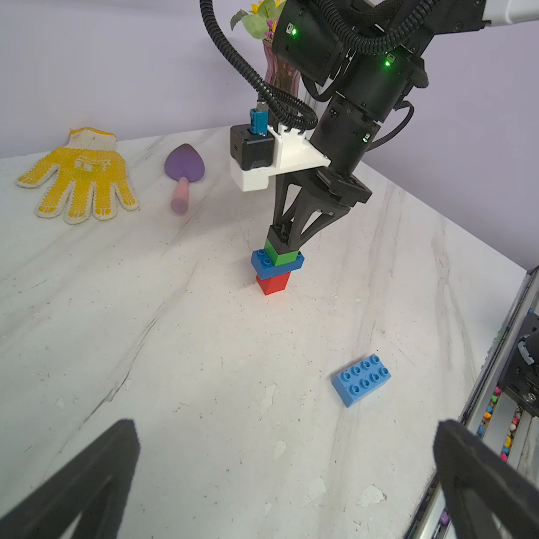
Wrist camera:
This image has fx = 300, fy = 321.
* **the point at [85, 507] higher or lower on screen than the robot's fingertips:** Lower.
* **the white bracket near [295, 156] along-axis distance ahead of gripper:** 0.233 m.
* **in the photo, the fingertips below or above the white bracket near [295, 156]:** Below.
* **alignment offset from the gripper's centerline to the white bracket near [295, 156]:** Right 0.003 m, then up 0.045 m.
